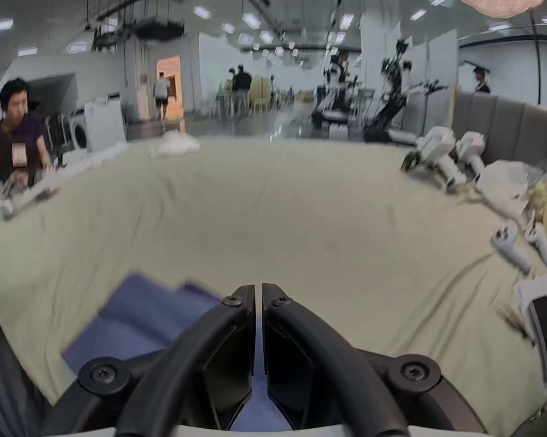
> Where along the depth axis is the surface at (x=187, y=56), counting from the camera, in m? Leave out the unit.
5.194
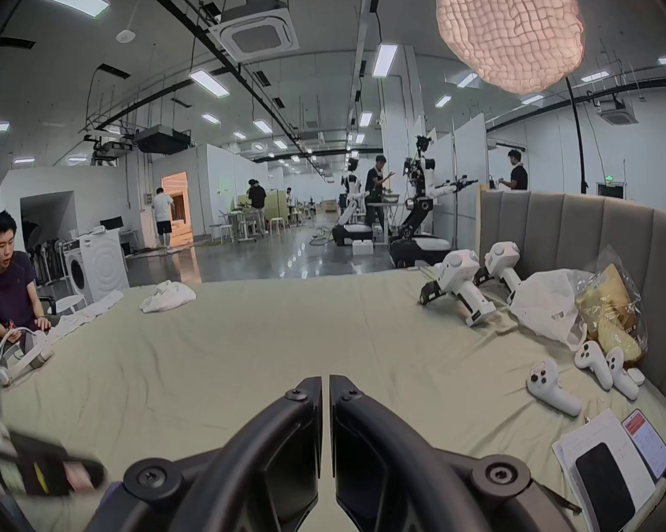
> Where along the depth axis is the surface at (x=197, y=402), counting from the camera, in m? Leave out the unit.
0.350
